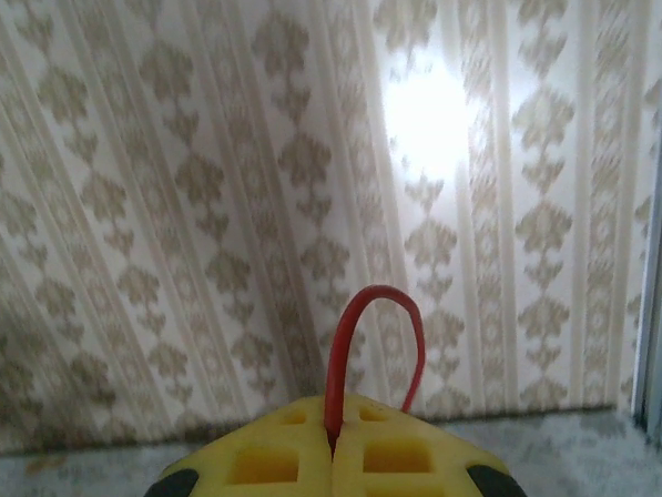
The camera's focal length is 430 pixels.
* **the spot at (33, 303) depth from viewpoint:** 65.7 cm
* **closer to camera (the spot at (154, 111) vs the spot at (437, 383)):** the spot at (154, 111)
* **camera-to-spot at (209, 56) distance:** 50.4 cm
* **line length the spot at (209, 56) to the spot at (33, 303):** 46.9 cm
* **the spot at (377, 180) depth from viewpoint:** 54.3 cm
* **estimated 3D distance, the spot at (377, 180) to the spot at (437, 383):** 32.4 cm
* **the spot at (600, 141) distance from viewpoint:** 50.4 cm
